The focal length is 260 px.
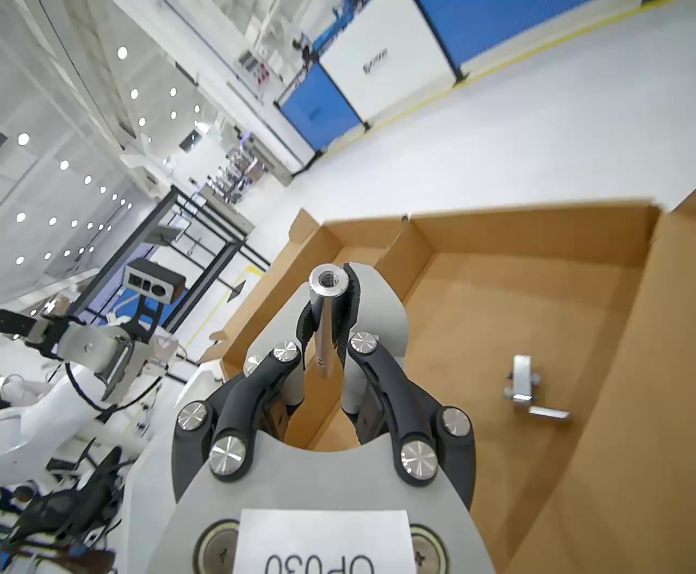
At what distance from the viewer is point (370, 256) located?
45.5 centimetres

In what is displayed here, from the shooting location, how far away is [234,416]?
2.68 inches

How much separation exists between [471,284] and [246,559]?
0.291 m

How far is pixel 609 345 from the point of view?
0.562 ft

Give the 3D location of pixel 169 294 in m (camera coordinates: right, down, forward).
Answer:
(-0.201, 0.013, 0.320)

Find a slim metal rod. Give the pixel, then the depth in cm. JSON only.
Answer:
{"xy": [329, 282], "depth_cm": 11.4}

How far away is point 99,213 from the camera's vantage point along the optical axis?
4776 millimetres

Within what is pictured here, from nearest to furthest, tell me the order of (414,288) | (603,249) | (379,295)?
(379,295)
(603,249)
(414,288)

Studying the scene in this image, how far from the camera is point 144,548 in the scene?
297mm

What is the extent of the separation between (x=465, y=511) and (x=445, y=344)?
227mm

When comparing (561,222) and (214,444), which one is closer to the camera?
(214,444)

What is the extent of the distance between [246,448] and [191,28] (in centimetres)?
404.4

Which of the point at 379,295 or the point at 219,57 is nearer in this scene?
the point at 379,295

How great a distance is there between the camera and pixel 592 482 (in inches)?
4.14

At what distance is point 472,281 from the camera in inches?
11.15

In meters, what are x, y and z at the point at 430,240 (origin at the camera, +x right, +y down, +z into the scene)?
(0.121, -0.054, 0.337)

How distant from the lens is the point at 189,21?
2571 millimetres

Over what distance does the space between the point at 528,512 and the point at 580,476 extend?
0.071 m
